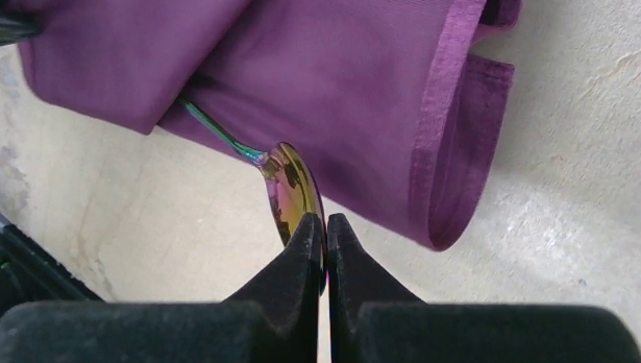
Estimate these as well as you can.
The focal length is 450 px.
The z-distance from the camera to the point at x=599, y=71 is 15.1 centimeters.
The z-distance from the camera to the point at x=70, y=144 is 33.7 centimeters.
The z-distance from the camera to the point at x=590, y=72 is 15.3 centimeters.
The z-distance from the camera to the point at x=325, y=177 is 19.4 centimeters.
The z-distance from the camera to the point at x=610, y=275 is 16.9 centimeters.
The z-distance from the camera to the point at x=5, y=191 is 41.8 centimeters.
